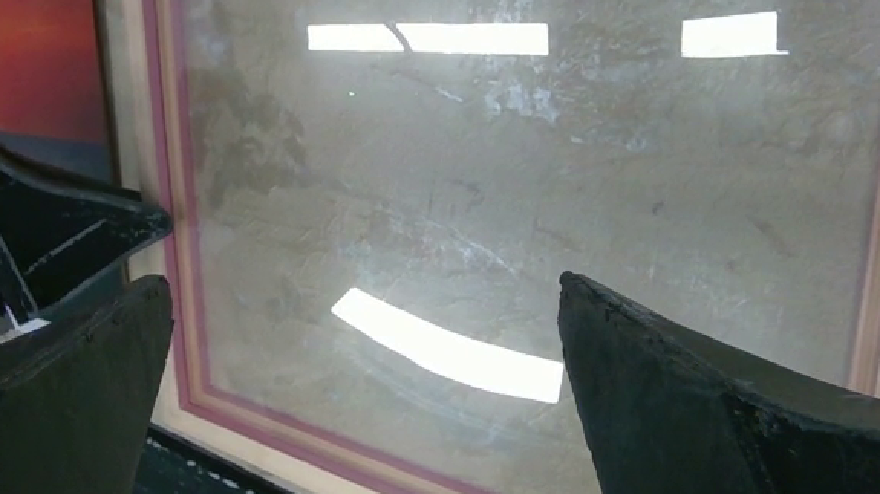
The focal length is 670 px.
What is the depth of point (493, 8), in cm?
25.1
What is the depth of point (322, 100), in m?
0.303
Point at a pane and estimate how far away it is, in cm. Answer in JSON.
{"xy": [541, 20], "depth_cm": 24.2}
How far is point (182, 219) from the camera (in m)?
0.370
